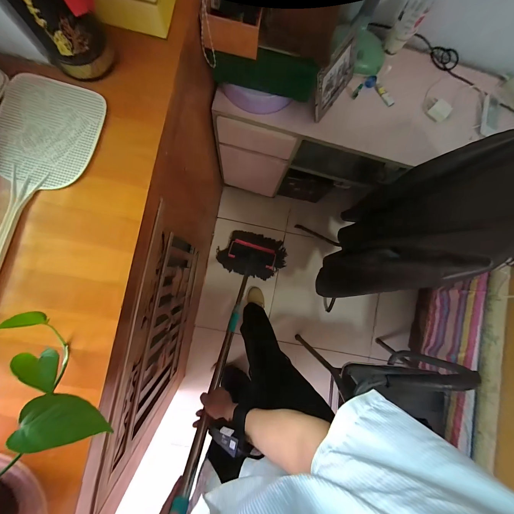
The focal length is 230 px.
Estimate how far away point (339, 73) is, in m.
0.659
